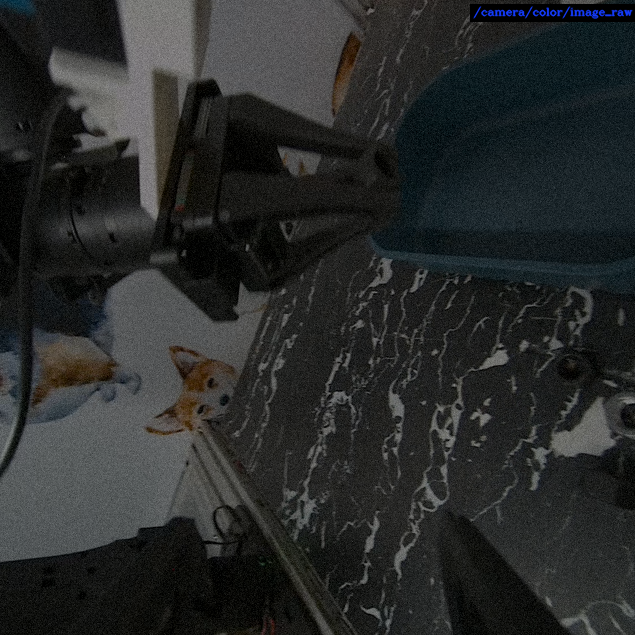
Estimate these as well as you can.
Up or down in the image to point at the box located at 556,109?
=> up
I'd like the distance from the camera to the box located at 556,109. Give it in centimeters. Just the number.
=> 31.1
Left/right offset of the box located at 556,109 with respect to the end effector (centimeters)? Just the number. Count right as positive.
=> 19.1
